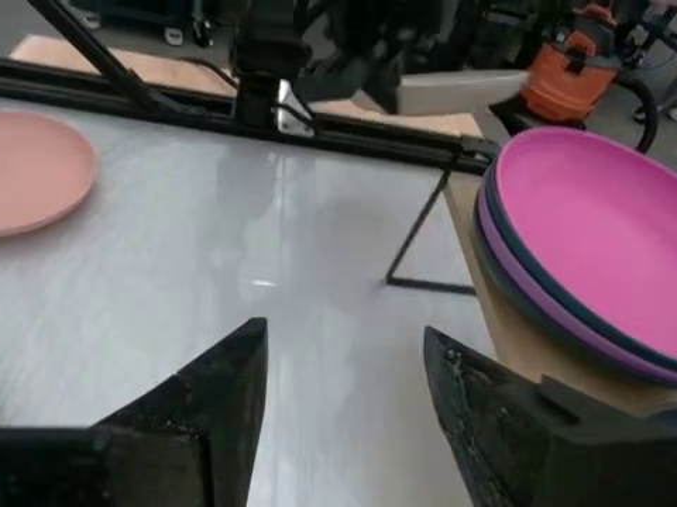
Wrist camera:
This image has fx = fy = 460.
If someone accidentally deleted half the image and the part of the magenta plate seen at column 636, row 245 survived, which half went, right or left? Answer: left
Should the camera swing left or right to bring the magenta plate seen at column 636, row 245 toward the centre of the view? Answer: right
